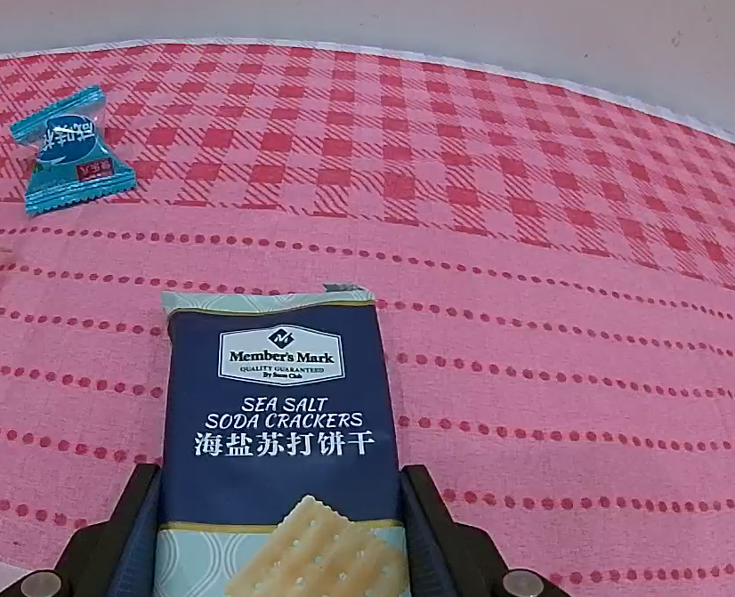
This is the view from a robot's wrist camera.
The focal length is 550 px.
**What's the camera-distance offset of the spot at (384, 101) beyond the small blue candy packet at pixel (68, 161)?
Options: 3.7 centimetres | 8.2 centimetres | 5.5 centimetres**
8.2 centimetres

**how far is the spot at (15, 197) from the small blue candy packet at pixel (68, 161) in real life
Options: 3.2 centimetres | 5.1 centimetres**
3.2 centimetres

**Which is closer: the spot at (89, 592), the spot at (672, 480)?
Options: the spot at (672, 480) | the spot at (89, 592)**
the spot at (89, 592)

